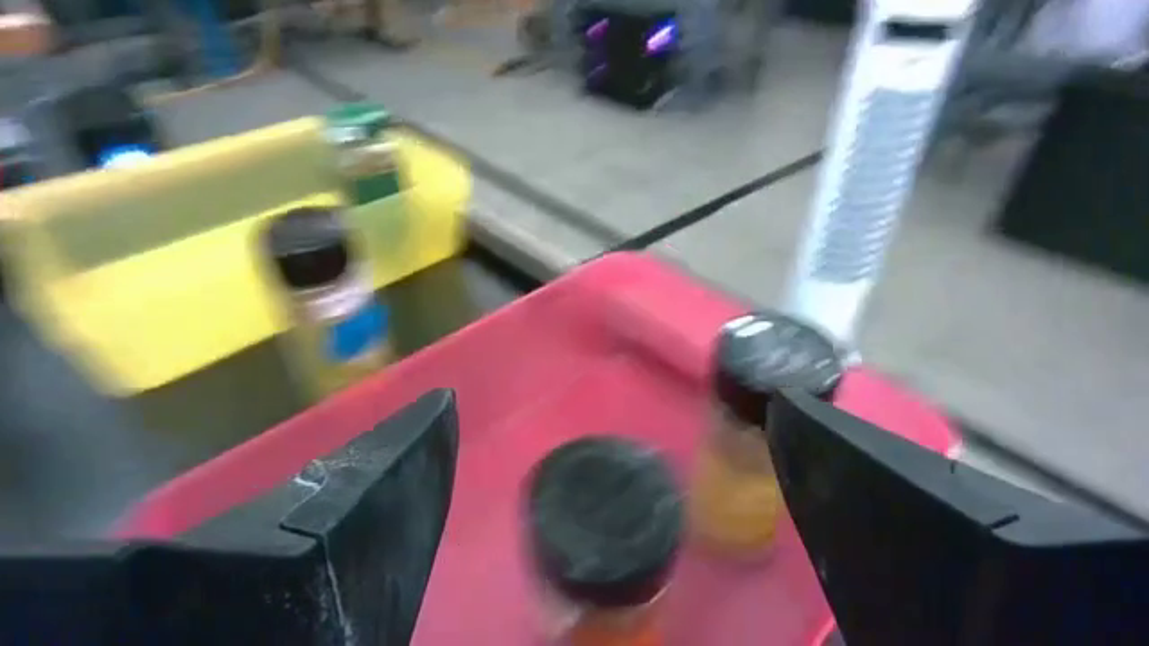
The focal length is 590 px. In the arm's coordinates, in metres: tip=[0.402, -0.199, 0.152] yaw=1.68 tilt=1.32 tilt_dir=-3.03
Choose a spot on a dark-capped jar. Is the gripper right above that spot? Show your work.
Dark-capped jar: pixel (602, 528)
Going straight down, the gripper lands at: (615, 586)
Offset right in the image: about -0.003 m
Offset up in the image: about 0.015 m
Image right, in the arm's axes = (cos(yaw), sin(yaw)) = (cos(1.68), sin(1.68)) = (-0.109, 0.994)
Image up, in the arm's axes = (-sin(yaw), cos(yaw)) = (-0.994, -0.109)
Move = offset right * image right + offset up * image up = -0.003 * (-0.109, 0.994) + 0.015 * (-0.994, -0.109) = (-0.015, -0.005) m
Target = tip + move = (0.402, -0.199) + (-0.015, -0.005) = (0.387, -0.204) m
Length of the move = sqrt((-0.015)^2 + (-0.005)^2) = 0.016 m
Lined up (within 0.02 m)? 0.016 < 0.02, so yes
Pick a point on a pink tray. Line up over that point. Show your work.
Pink tray: pixel (537, 388)
Going straight down, the gripper lands at: (615, 586)
Offset right in the image: about -0.031 m
Offset up in the image: about 0.160 m
Image right, in the arm's axes = (cos(yaw), sin(yaw)) = (cos(1.68), sin(1.68)) = (-0.109, 0.994)
Image up, in the arm's axes = (-sin(yaw), cos(yaw)) = (-0.994, -0.109)
Move = offset right * image right + offset up * image up = -0.031 * (-0.109, 0.994) + 0.160 * (-0.994, -0.109) = (-0.156, -0.048) m
Target = tip + move = (0.402, -0.199) + (-0.156, -0.048) = (0.246, -0.247) m
Length of the move = sqrt((-0.156)^2 + (-0.048)^2) = 0.163 m
Lined up already (within 0.02 m)? 0.163 >= 0.02, so no
